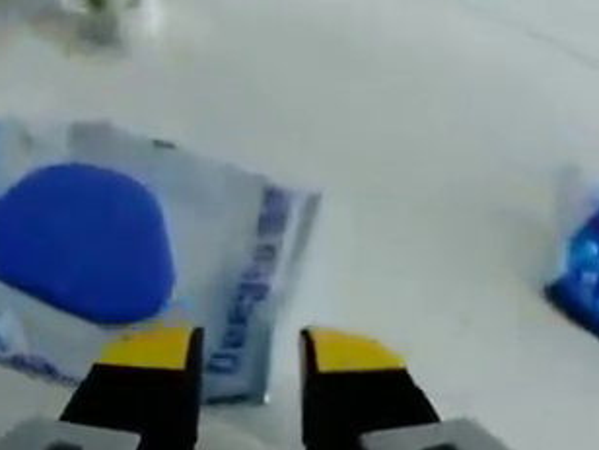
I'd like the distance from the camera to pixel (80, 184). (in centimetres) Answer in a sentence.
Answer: I'd estimate 18.3 cm.
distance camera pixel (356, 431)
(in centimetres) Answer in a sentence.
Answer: It's 7.3 cm away.
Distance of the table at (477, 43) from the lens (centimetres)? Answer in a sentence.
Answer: The table at (477, 43) sits about 29.0 cm away.
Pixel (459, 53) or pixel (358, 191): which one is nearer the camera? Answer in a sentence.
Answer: Pixel (358, 191) is closer.
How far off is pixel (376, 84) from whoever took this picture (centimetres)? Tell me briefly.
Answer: Roughly 25.3 cm.
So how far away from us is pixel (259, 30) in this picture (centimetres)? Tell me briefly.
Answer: Roughly 28.1 cm.
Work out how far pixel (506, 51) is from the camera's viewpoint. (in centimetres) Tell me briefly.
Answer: About 28.8 cm.
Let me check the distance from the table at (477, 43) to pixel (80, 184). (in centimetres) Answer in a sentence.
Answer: The distance is about 30.4 cm.
